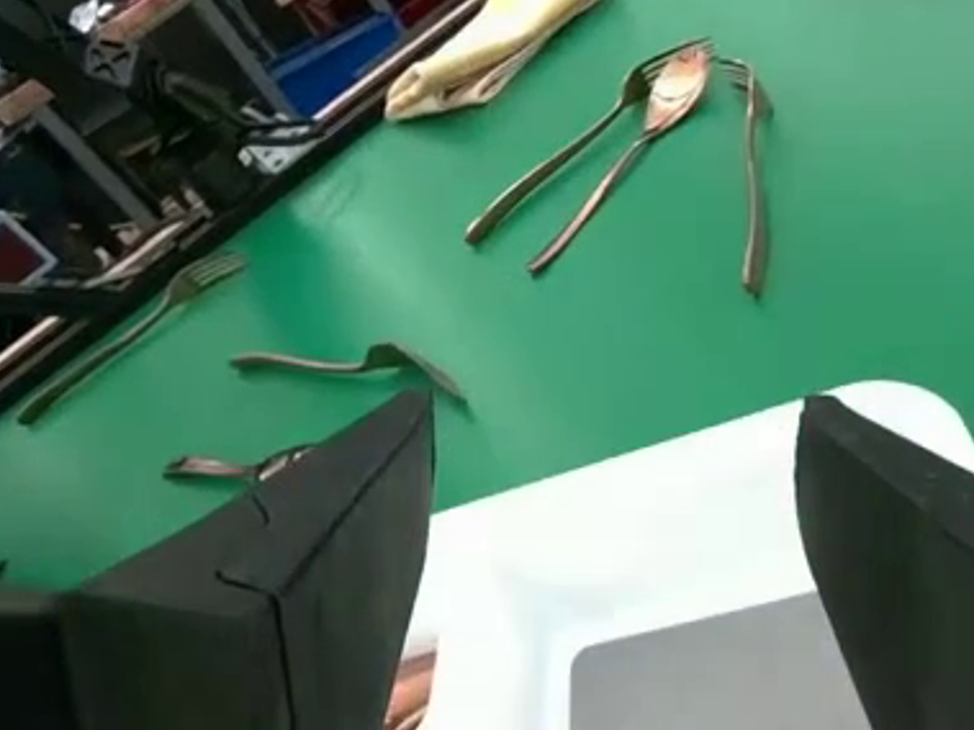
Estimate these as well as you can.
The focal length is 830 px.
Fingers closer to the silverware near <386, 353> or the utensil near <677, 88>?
Pretty sure it's the silverware.
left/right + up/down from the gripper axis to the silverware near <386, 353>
The alignment correction needed for the silverware near <386, 353> in the tool frame is 3.3 inches left and 4.7 inches down.
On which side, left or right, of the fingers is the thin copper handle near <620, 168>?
Should be right.
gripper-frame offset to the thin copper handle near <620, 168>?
Move the gripper 1.3 inches right, 1.7 inches down and 12.9 inches forward.
